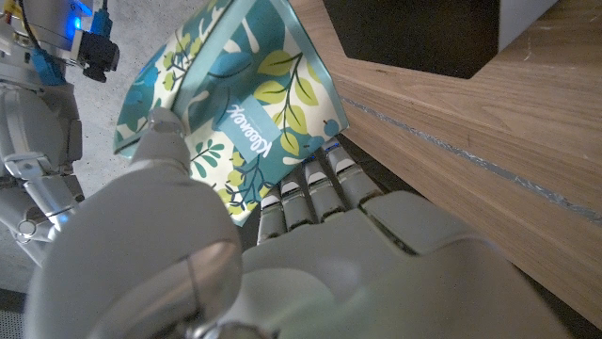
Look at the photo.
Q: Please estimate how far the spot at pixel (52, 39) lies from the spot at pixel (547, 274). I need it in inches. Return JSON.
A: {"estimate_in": 28.0}
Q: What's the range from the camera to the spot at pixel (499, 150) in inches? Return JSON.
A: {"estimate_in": 10.5}
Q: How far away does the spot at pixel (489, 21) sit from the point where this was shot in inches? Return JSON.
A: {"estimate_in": 4.9}
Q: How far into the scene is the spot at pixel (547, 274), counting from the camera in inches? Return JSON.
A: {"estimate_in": 13.8}
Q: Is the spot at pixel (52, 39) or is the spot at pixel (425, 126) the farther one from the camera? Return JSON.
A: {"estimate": "spot at pixel (425, 126)"}
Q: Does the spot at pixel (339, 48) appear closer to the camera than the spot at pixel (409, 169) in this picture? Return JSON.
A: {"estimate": true}
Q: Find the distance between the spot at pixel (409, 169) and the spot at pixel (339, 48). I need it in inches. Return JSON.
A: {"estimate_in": 13.0}
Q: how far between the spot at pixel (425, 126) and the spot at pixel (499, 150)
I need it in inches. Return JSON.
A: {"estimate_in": 4.7}
